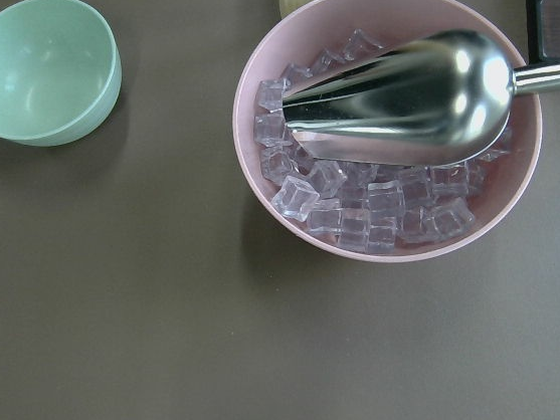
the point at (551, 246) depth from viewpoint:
36.4 centimeters
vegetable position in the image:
Not found
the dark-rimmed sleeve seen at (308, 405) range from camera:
Not in frame
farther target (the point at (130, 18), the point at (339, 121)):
The point at (130, 18)
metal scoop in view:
Yes
